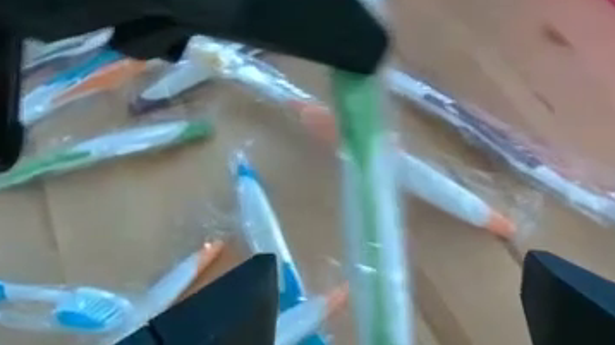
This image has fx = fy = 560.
Q1. With two side-by-side cameras at this spot, which would have the bigger pixel offset between views: the green toothbrush near x=371, y=205 or the blue-bristled toothbrush near x=81, y=309?
A1. the green toothbrush

Q2. If the green toothbrush near x=371, y=205 is towed to the left on screen, is it being pulled toward the blue-bristled toothbrush near x=81, y=309?
A2. yes

Q3. In top-left-origin pixel coordinates, would checking whether the y of the green toothbrush near x=371, y=205 is below the y of the blue-bristled toothbrush near x=81, y=309 numerically return true?
A3. yes

Q4. If the image were flipped only top to bottom, which side of the blue-bristled toothbrush near x=81, y=309 would the green toothbrush near x=371, y=205 be on, left or right?
A4. right

Q5. When a scanner sweeps this picture from top to bottom, does it reach the green toothbrush near x=371, y=205 later than the blue-bristled toothbrush near x=81, y=309?
A5. no

Q6. If a radar at the camera scanned the scene, which of the green toothbrush near x=371, y=205 or the blue-bristled toothbrush near x=81, y=309 would give the shorter echo delay?
A6. the green toothbrush

